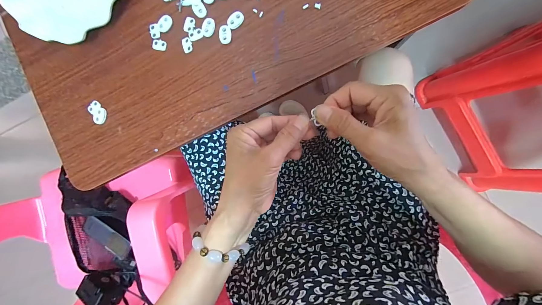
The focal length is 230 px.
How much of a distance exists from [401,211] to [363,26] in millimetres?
286

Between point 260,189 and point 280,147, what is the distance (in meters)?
0.043

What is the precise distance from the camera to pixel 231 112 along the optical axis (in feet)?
1.014

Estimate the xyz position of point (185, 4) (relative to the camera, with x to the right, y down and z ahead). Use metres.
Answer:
(-0.112, -0.195, 0.308)

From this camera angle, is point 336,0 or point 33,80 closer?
point 336,0

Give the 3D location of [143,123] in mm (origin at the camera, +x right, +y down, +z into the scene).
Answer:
(-176, -39, 322)

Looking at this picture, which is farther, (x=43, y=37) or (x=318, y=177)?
(x=318, y=177)

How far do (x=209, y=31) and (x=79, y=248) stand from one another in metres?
0.613

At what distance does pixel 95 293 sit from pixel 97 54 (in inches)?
20.68

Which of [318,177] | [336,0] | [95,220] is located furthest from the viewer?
[95,220]

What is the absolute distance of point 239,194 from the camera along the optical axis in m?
0.213

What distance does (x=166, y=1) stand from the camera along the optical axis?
312mm

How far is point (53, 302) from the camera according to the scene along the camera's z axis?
97.3 cm

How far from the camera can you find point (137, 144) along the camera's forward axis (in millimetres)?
323

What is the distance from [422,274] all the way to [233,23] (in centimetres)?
43.4

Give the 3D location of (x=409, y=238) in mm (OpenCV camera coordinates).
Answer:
(218, 135, 367)

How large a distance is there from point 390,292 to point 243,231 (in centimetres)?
14.3

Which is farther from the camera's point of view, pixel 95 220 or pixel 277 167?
pixel 95 220

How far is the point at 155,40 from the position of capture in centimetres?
31.4

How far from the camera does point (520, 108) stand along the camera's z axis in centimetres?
82.2

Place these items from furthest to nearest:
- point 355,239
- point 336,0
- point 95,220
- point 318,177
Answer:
1. point 95,220
2. point 318,177
3. point 355,239
4. point 336,0

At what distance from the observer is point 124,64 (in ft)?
1.068

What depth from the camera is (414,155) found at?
0.669 feet
